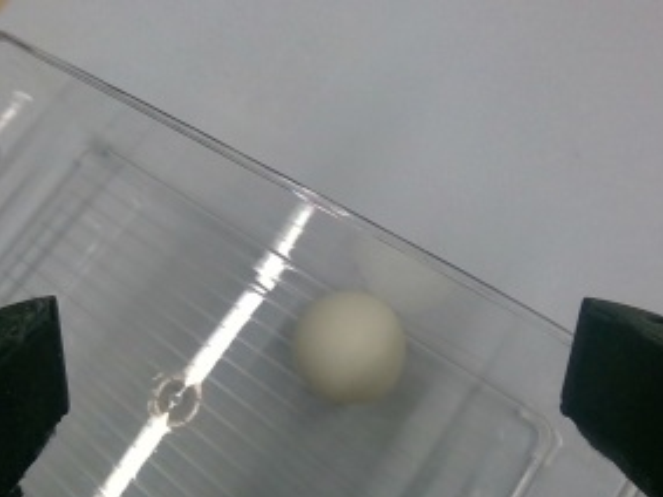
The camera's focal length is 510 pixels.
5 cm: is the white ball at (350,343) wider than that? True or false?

false

